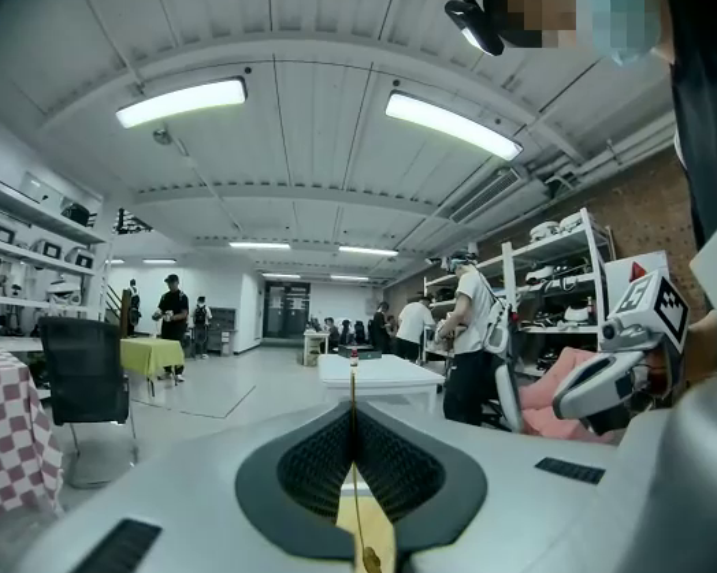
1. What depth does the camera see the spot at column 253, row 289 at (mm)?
The z-distance from the camera to the spot at column 253, row 289 is 5088 mm.
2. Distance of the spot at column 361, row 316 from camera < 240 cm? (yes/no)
No.
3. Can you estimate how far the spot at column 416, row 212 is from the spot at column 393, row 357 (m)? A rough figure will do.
A straight line from the spot at column 393, row 357 to the spot at column 416, row 212 would be 2.42 m long.
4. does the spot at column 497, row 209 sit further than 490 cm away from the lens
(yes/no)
No.
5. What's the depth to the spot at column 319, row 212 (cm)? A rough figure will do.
The depth of the spot at column 319, row 212 is 361 cm.
